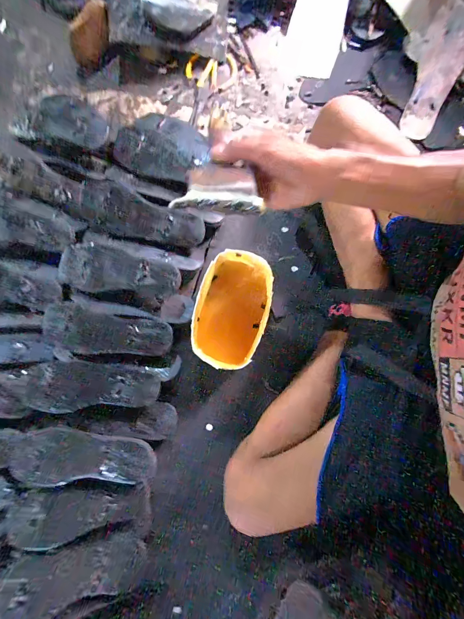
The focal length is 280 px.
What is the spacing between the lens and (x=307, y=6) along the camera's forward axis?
0.59 m

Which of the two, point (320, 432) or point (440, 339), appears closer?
point (440, 339)

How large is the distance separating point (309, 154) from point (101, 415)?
1.670 ft

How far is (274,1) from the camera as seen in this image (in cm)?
61.8

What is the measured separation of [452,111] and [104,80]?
78.0 centimetres

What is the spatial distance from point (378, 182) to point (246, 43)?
0.59 meters

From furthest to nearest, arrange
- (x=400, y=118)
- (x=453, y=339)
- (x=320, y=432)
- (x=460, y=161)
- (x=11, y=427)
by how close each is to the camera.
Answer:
(x=400, y=118) > (x=11, y=427) > (x=320, y=432) > (x=460, y=161) > (x=453, y=339)

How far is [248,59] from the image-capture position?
642 millimetres

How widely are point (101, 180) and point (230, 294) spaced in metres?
0.35

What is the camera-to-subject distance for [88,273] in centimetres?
53.8

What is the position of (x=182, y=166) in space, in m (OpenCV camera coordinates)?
(-0.098, -0.285, 0.548)

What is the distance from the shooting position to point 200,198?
0.29 meters

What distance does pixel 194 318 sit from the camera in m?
0.49

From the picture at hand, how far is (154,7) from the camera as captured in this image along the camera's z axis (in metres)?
0.59

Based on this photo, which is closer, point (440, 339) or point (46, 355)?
point (440, 339)

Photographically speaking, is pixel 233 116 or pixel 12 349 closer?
pixel 12 349

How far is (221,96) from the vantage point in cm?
62.0

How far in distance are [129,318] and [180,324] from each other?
0.319 ft

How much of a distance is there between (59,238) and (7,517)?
0.54 metres

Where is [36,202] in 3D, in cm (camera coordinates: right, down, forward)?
(-40.7, -22.3, 57.4)

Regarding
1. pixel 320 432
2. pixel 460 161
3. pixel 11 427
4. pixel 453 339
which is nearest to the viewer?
pixel 453 339

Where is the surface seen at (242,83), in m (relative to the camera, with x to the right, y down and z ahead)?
(0.025, -0.516, 0.630)

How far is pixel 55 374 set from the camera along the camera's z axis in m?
0.51
